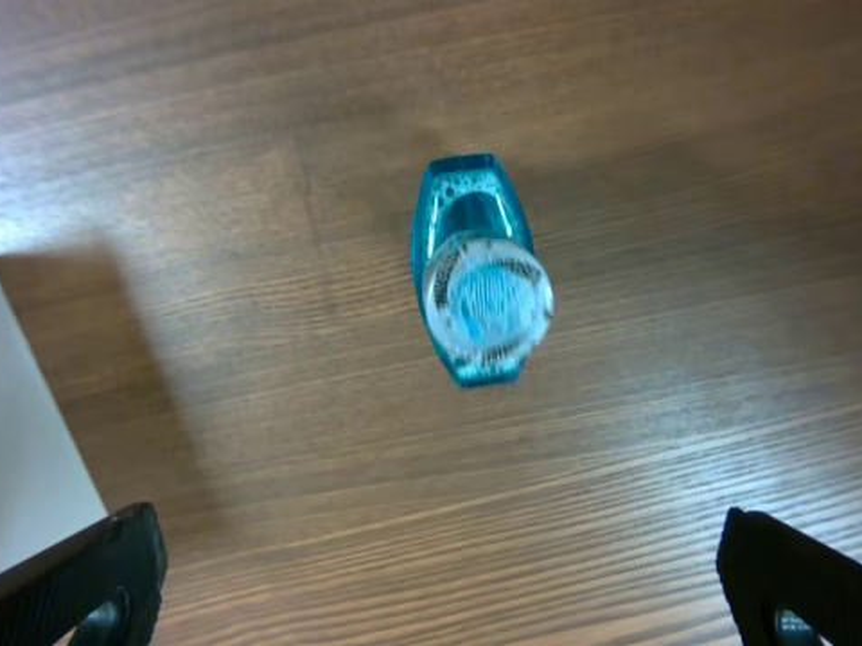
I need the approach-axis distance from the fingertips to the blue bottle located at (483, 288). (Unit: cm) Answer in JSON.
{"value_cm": 5.9}
